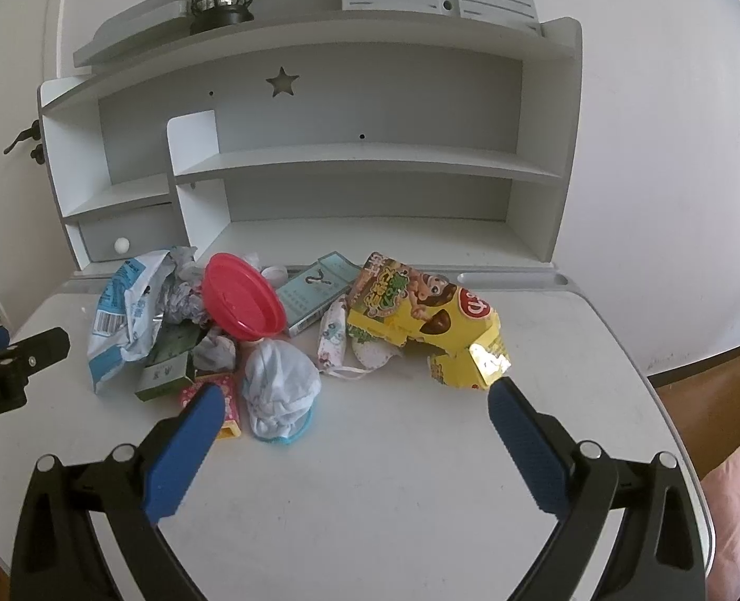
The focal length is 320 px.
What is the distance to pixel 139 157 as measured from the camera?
16.51 inches

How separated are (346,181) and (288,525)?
0.457 meters

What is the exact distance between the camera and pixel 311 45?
1.151 feet

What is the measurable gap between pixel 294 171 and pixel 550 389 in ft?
1.098

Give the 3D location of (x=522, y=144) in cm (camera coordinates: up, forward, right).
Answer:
(24.1, 41.8, 24.2)

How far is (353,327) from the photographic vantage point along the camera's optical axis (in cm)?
26.5

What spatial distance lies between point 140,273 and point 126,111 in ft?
1.304

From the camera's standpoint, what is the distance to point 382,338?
248 mm

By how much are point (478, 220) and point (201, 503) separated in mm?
533

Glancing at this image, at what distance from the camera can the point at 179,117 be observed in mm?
302

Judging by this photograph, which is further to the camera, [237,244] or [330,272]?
[237,244]

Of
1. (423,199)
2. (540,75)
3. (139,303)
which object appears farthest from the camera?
(423,199)

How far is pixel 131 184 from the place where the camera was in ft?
1.339

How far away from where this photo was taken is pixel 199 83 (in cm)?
36.5

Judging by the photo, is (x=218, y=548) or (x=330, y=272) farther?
(x=330, y=272)

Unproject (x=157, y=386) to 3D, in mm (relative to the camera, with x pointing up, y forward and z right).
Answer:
(-65, 195, -158)

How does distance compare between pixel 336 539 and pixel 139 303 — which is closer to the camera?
pixel 336 539

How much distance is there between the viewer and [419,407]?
8.83 inches

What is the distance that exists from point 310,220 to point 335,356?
1.036 feet

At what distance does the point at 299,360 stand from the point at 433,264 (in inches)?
9.09

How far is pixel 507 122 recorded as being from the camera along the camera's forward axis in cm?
41.6

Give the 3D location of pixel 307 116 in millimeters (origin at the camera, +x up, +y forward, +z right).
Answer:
(275, 416, -89)

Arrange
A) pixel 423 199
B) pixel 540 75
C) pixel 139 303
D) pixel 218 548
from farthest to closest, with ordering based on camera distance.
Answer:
pixel 423 199, pixel 540 75, pixel 139 303, pixel 218 548
